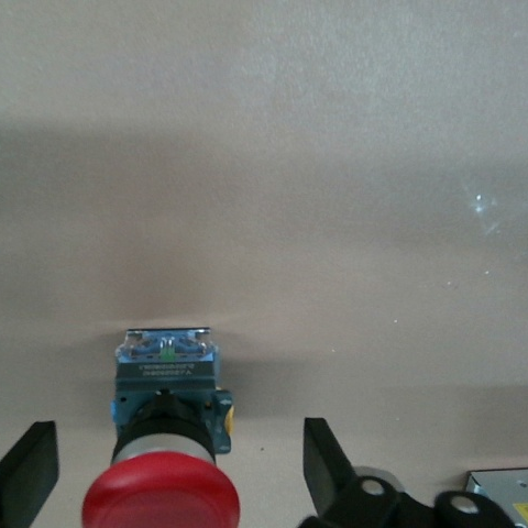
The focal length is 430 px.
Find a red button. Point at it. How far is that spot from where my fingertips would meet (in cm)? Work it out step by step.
Where the fingertips would meet: at (182, 430), depth ≈ 16.4 cm
Red button: at (153, 490), depth ≈ 9.8 cm
Forward = object depth − fingertip depth = 9.8 − 16.4 = -6.6 cm
Right of the fingertips ≈ -0.3 cm
Down from the fingertips ≈ -1.1 cm
Straight-line distance = √(forward² + right² + down²) = √((-6.6)² + (-0.3)² + (-1.1)²) = 6.7 cm
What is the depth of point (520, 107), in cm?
14.9
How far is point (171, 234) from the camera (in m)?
0.155
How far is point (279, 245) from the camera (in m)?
0.160
